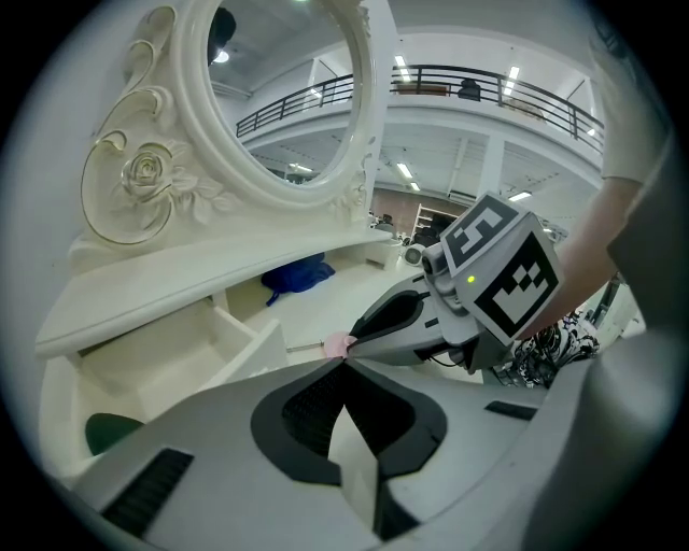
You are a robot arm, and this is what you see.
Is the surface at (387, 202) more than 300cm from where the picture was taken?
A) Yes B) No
A) Yes
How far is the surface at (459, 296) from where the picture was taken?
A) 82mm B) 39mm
A) 82mm
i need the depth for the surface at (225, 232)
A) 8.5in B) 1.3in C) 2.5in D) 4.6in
A) 8.5in
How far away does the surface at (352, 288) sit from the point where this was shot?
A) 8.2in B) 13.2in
B) 13.2in
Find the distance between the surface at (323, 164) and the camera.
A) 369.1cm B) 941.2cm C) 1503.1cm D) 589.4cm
A) 369.1cm
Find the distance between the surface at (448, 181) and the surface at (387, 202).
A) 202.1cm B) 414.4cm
A) 202.1cm
